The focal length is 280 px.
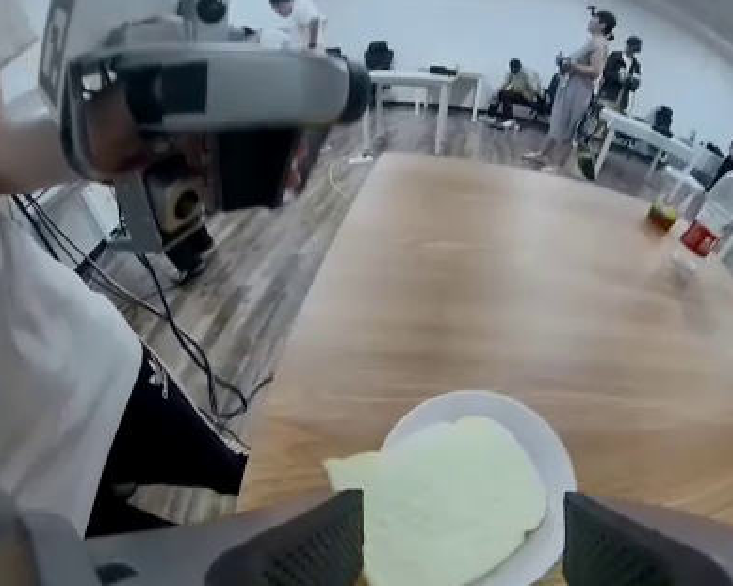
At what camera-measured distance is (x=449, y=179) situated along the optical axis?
557 millimetres

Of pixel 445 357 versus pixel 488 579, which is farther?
pixel 445 357

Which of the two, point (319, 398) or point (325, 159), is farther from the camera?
point (325, 159)

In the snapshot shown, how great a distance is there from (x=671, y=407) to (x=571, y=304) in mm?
172

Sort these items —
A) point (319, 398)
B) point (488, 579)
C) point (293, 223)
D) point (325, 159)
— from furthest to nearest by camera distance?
1. point (325, 159)
2. point (293, 223)
3. point (319, 398)
4. point (488, 579)

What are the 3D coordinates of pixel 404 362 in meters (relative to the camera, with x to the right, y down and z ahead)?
(0.034, 0.065, 0.261)

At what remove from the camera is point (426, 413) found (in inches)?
8.27

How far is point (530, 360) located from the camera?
24.3 cm

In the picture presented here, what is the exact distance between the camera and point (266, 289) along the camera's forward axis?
5.630 ft

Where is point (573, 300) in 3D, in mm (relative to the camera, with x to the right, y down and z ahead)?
(253, -1, 295)

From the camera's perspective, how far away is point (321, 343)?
0.957ft

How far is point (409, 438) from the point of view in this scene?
0.645 feet

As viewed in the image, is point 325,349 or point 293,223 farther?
point 293,223

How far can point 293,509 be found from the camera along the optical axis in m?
0.07

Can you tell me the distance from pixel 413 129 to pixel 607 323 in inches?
170.85

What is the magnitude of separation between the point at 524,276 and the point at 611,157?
17.606 feet

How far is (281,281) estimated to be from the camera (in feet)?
5.72

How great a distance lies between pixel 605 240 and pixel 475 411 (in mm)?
423

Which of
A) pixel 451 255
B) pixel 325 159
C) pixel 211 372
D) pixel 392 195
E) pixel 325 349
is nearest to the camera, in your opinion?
pixel 325 349

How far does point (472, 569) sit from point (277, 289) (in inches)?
66.52

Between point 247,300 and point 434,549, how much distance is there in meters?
1.69

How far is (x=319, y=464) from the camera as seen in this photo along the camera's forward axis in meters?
0.20

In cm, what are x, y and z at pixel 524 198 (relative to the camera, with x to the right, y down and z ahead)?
(29.0, -19.6, 49.6)
